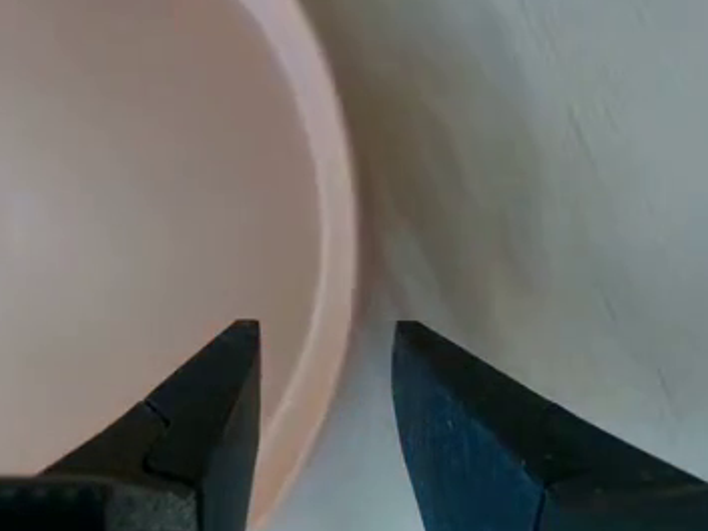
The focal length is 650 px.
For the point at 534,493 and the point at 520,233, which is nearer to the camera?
the point at 534,493

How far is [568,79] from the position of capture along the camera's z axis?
0.128 m

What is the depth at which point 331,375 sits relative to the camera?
0.142 m

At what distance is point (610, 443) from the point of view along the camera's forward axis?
0.071 metres

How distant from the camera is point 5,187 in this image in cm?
15.5

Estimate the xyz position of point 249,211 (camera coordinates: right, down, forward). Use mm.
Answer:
(-23, -12, 142)

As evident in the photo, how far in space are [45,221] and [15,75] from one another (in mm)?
38

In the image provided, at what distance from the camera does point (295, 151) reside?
0.139 meters

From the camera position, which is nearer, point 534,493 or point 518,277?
point 534,493

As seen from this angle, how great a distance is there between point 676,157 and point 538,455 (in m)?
0.081

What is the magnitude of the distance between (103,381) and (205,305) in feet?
0.113

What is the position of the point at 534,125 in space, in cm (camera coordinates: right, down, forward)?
(3.4, -2.7, 13.0)

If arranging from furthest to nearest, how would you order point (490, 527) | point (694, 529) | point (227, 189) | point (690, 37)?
point (227, 189) → point (690, 37) → point (490, 527) → point (694, 529)

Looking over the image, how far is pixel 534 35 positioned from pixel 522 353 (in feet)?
0.204

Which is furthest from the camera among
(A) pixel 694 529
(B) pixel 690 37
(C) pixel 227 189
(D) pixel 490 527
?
(C) pixel 227 189

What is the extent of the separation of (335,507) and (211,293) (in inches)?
2.16

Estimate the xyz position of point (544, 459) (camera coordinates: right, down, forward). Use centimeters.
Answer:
(1.8, 1.9, 6.7)

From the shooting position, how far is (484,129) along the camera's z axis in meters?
0.132

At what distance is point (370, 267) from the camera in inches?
5.47

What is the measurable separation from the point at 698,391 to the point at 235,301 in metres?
0.093

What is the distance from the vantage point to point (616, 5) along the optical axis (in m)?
0.125

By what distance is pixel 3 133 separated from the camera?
0.154m

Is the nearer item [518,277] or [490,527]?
[490,527]
